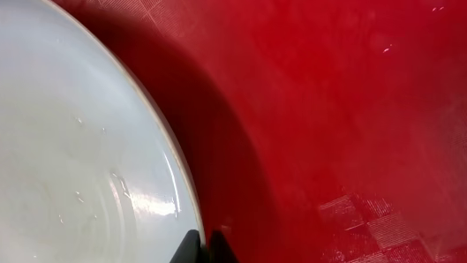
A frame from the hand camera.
Input: Along the direction of approach, how far does the white plate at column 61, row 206 lie ahead of the tips (centimeters)? Digits only.
Output: 2.6
Input: Please check if the fingers are aligned to the white plate within 4 cm. Yes or no?
Output: No.
